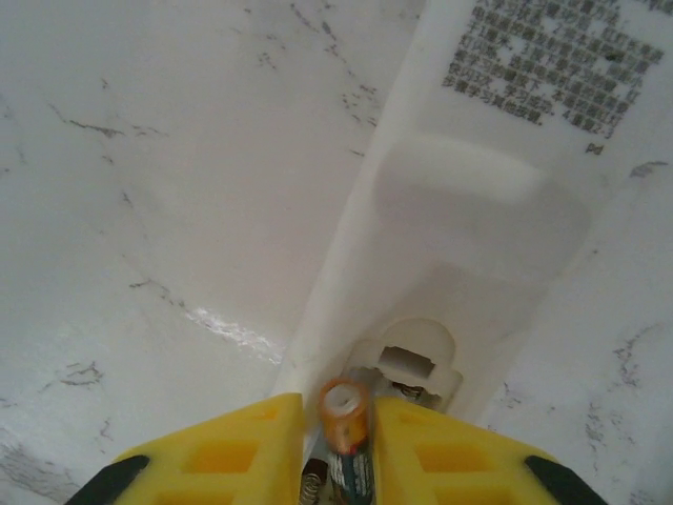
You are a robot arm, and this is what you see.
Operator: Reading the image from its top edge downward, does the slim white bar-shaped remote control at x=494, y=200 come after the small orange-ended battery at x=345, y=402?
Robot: No.
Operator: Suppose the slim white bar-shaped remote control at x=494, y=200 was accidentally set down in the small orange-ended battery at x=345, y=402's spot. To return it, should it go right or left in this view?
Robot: Right.
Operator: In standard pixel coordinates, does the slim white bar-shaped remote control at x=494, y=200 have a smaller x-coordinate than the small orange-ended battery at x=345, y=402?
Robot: No.
